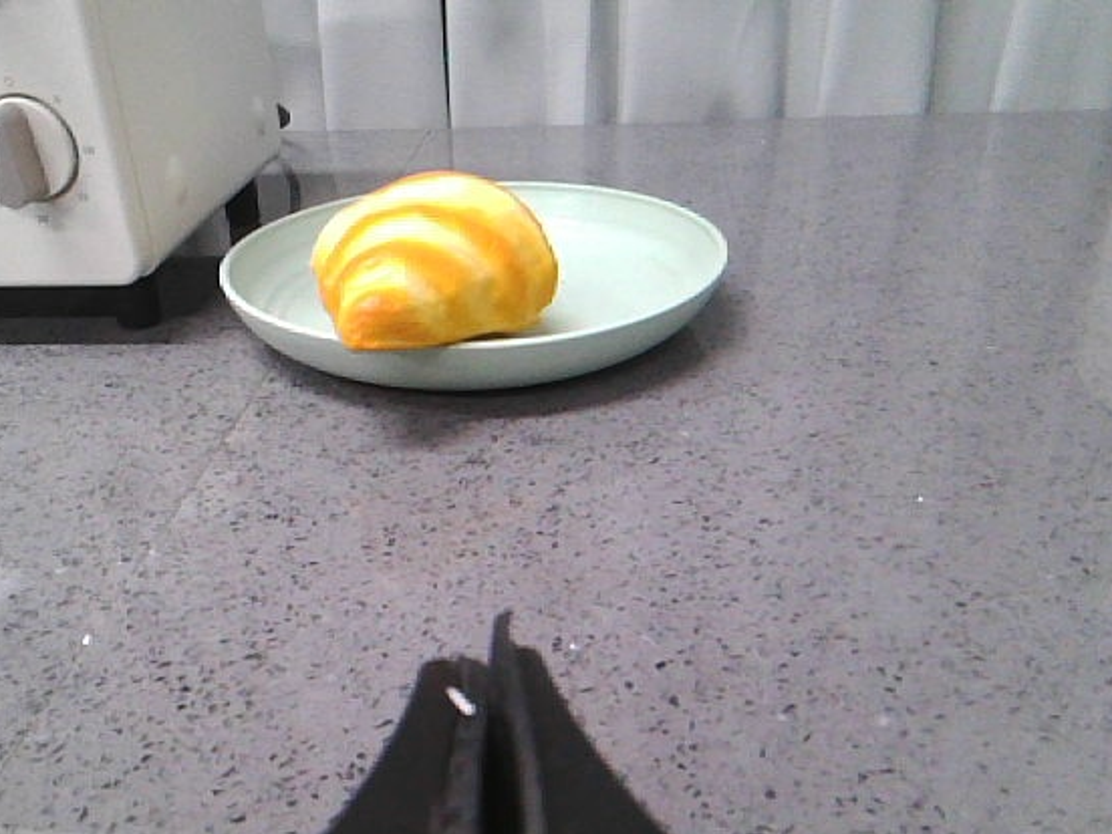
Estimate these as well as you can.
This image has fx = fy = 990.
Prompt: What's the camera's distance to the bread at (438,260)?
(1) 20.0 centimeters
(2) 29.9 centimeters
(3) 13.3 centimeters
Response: 2

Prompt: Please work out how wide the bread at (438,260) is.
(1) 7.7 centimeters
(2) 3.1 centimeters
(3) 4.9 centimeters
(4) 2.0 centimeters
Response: 1

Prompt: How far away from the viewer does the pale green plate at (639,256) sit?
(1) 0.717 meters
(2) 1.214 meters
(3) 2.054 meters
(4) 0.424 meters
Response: 4

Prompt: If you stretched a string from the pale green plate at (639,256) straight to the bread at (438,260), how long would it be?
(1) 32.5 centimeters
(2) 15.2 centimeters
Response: 2

